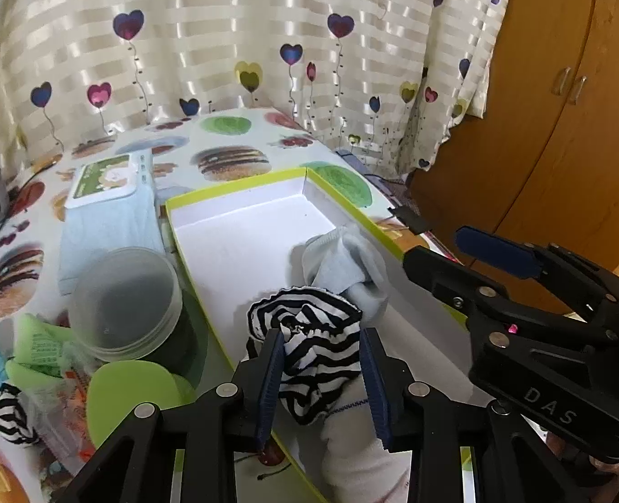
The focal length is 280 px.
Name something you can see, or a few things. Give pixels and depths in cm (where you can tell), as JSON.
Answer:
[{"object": "pale grey sock", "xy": [350, 260], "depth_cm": 16.4}, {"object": "rolled black-and-white striped sock", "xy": [310, 340], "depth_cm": 14.1}, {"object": "white sock", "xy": [362, 463], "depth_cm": 9.7}, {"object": "clear lidded jar", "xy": [126, 302]}]

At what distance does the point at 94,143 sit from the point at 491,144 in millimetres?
1016

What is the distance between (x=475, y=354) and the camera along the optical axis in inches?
2.87

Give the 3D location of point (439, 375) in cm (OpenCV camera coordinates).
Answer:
(8.4, 8.0, 15.4)

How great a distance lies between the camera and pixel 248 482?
11.4cm

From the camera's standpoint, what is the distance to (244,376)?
85mm

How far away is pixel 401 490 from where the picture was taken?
0.278ft

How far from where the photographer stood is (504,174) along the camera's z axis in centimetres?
69.1

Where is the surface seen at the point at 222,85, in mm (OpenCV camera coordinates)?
(-181, -346, 487)

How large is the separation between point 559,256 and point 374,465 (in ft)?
0.510

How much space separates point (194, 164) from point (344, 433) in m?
0.340

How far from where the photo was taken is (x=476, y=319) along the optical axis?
0.279ft

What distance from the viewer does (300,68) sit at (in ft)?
1.598

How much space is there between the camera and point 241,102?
0.540 meters

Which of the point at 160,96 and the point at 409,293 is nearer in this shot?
the point at 409,293

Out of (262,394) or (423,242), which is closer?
(262,394)

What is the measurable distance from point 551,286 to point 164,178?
1.244 ft

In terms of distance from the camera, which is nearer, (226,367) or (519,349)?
(519,349)
